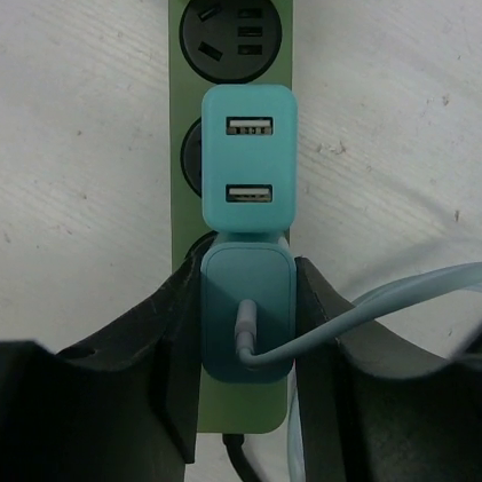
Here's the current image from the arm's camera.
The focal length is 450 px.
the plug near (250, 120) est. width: 25mm
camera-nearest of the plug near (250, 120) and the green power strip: the plug
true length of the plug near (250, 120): 39mm
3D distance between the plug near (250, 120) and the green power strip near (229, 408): 118mm
